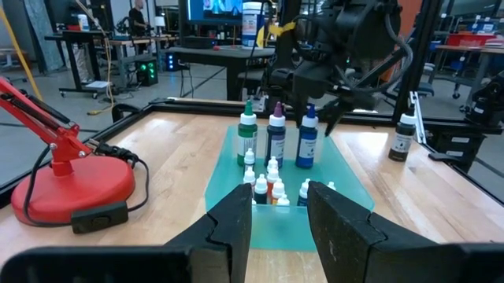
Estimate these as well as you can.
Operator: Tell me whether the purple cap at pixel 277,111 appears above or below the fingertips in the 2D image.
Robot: above
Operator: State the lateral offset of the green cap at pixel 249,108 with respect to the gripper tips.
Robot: left by 2.0 cm
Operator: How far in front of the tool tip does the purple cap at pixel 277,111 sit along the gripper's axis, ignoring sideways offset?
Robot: around 33.5 cm
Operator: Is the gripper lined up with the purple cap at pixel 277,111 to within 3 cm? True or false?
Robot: false
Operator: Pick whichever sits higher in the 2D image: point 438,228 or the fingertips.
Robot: the fingertips
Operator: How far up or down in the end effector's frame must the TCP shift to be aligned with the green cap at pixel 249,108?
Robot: down by 3.9 cm
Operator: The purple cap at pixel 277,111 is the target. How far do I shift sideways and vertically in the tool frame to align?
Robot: right by 2.9 cm, down by 4.1 cm
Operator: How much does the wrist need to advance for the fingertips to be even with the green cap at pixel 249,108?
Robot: around 34.1 cm
